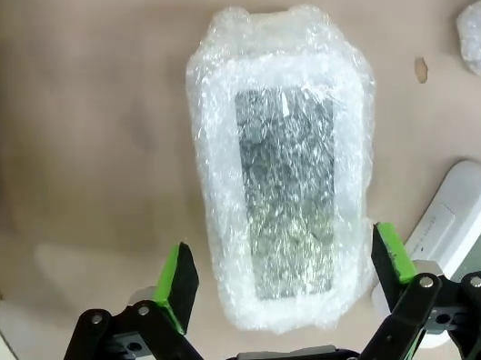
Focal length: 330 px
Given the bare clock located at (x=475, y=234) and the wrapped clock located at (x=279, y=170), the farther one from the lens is the bare clock.
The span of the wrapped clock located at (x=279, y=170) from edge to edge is 83 mm.
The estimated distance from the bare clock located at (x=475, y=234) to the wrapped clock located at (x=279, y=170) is 141 mm.
